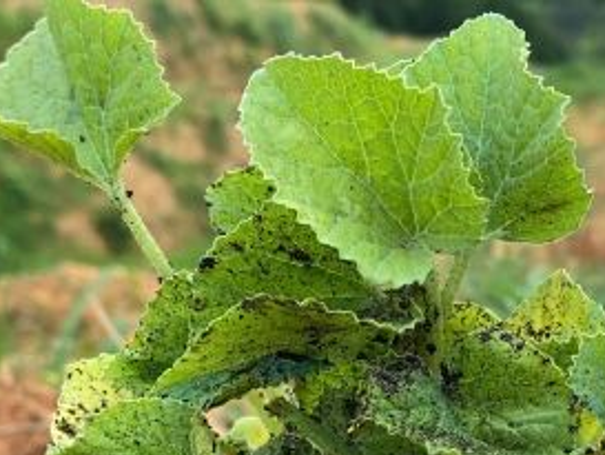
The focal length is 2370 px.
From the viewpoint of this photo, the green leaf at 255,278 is 54.1 cm away.
